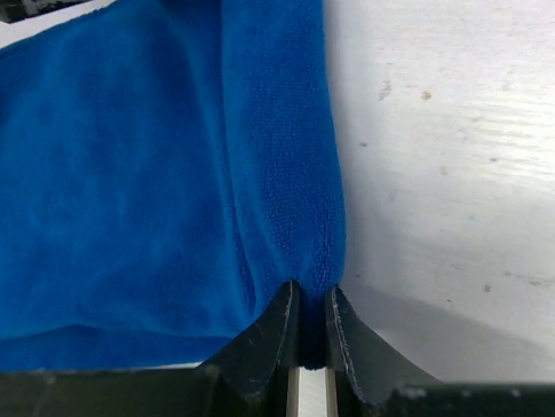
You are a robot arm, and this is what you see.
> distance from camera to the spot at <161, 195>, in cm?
20.3 centimeters.
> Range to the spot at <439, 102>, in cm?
15.0 centimeters.
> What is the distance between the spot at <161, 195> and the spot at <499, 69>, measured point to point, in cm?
14.2 centimeters.
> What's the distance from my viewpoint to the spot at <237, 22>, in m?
0.175 meters.
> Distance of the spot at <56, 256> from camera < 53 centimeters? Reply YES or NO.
YES.
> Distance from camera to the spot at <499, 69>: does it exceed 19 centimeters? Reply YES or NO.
NO.
